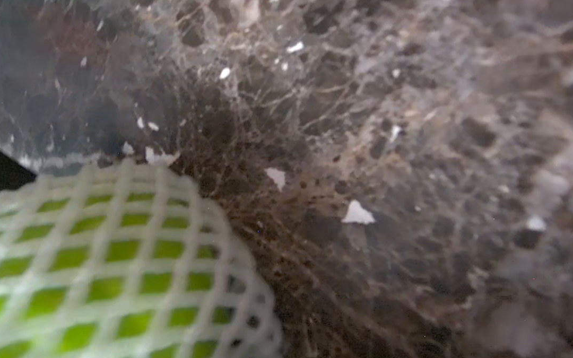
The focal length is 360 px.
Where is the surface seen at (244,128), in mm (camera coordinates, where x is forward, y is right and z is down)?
(119, -14, -16)

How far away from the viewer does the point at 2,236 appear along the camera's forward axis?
0.248 ft

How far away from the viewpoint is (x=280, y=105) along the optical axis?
11.1cm

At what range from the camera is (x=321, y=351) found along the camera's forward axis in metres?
0.101

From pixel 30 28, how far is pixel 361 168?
0.232 m

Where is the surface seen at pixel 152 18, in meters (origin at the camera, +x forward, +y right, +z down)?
(0.148, -0.057, -0.063)

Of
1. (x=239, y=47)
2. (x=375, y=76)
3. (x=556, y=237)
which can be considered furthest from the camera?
(x=239, y=47)

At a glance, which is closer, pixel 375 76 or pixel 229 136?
pixel 375 76

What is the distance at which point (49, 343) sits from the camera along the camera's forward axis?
0.219 feet

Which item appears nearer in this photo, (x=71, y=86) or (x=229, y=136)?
(x=229, y=136)

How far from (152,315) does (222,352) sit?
1.8 cm

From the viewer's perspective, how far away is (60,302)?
0.229 feet

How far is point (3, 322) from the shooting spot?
0.066m

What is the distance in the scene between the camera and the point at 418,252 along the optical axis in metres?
0.087

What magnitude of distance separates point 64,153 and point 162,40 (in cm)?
9.0

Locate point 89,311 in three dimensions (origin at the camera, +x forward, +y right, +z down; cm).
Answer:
(7.0, -4.0, 2.5)

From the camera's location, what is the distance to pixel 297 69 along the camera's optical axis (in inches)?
4.25

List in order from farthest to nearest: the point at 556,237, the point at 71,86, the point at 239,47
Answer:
the point at 71,86, the point at 239,47, the point at 556,237

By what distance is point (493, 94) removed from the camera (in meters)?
0.080

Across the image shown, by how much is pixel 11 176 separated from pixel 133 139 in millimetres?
46

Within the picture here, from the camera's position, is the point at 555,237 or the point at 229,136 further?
the point at 229,136

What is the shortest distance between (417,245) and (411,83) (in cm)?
3.7

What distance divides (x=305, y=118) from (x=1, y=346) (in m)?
0.085
